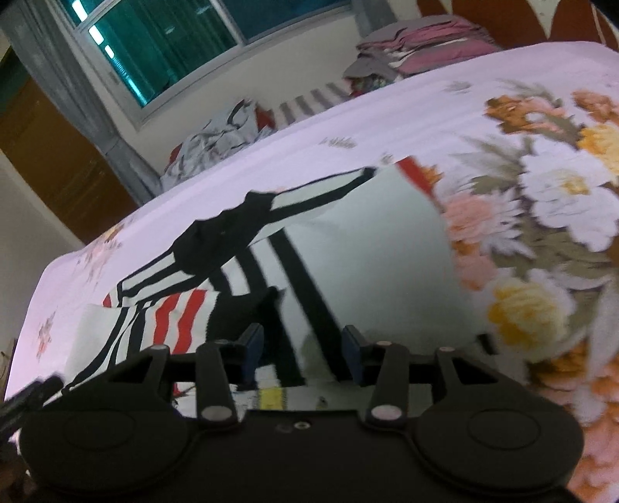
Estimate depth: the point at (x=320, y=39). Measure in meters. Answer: approx. 1.360 meters
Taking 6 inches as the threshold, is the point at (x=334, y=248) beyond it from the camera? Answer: yes
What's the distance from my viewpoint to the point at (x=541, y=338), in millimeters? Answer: approx. 134 millimeters
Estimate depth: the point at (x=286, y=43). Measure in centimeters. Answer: approx. 136.2 centimeters
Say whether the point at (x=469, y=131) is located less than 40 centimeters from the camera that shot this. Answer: yes
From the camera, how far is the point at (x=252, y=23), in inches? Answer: approx. 50.6 inches
